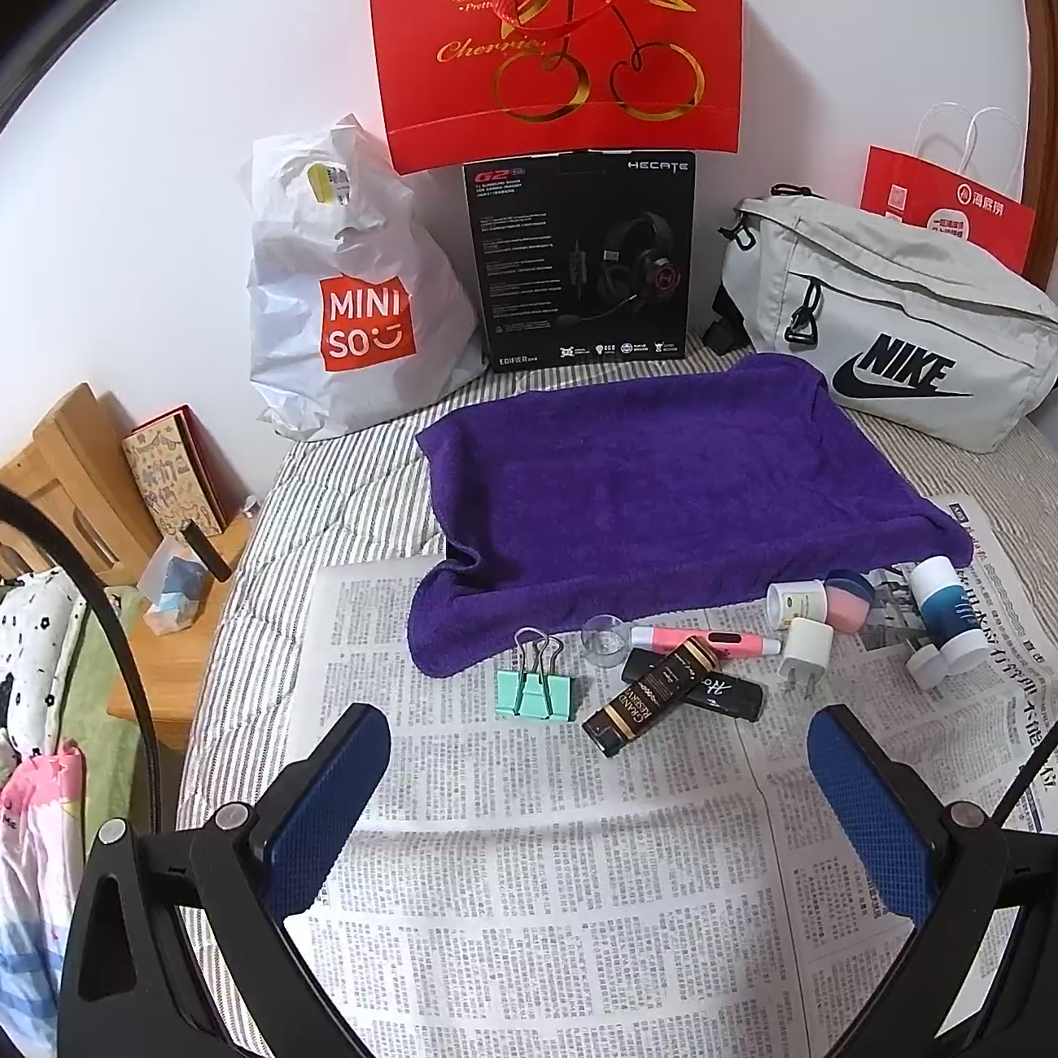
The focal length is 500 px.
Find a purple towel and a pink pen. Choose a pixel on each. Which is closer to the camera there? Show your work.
Purple towel: pixel (641, 497), depth ≈ 36.8 cm
Pink pen: pixel (732, 644), depth ≈ 27.7 cm
Compare the depths: 27.7 < 36.8
Closer to the camera: pink pen
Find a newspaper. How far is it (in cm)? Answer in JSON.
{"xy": [524, 894], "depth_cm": 20.0}
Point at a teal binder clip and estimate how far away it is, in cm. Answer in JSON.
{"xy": [528, 692], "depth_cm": 26.4}
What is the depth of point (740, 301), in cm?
47.3
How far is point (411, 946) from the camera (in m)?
0.181
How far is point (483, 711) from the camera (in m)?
0.272
